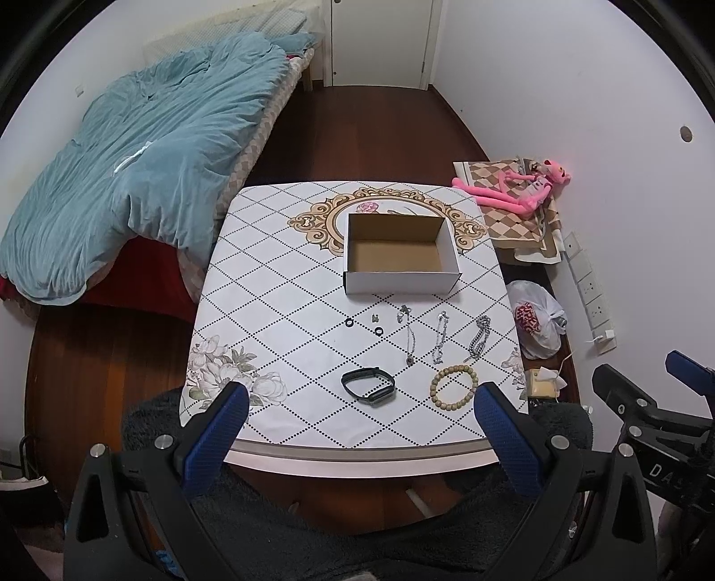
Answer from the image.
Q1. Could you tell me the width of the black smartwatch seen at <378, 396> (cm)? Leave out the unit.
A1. 7.5

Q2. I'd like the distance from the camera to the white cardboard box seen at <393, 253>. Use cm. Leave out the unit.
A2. 49.9

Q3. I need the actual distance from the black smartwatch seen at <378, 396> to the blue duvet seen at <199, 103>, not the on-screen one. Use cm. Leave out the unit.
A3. 97.2

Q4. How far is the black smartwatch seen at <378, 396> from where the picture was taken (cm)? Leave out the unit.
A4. 38.4

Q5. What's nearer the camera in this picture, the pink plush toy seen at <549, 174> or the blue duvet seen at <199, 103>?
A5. blue duvet

